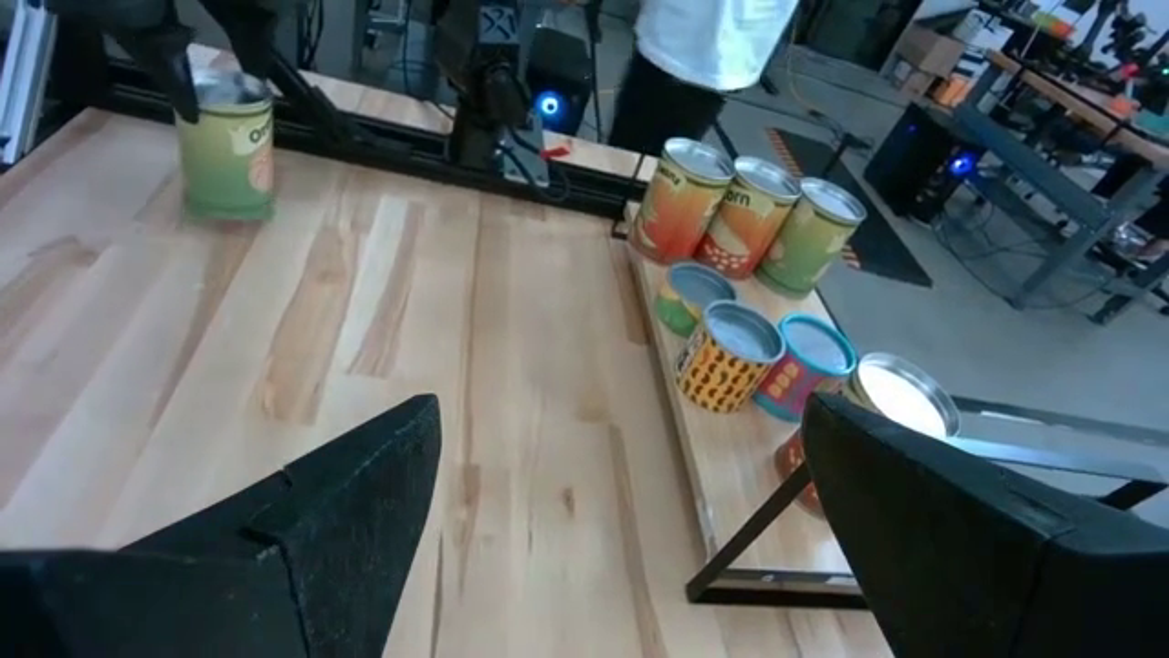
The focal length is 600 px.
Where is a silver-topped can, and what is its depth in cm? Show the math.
Position in the image: (830, 212)
Edge pixels: (786, 292), (839, 187)
Apparent size = √((839 − 786)² + (292 − 187)²) = 118 px
Physical size ≈ 11.2 cm
Depth = focal length × physical size ÷ apparent size = 600 × 11.2 ÷ 118 = 56.9 cm
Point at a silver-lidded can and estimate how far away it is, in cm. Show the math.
Position in the image: (225, 143)
Edge pixels: (224, 70), (224, 218)
Apparent size = 218 − 70 = 148 px
Physical size ≈ 11.8 cm
Depth = focal length × physical size ÷ apparent size = 600 × 11.8 ÷ 148 = 47.8 cm
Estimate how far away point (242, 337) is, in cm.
42.2
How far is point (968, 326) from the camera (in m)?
2.54
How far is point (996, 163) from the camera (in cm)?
332.2
